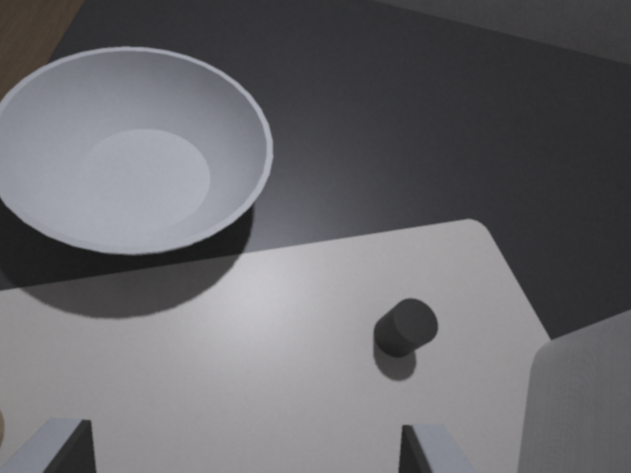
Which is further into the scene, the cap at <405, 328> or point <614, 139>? point <614, 139>
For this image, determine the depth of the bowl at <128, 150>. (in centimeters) 21.1
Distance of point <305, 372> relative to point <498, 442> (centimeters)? 9.1
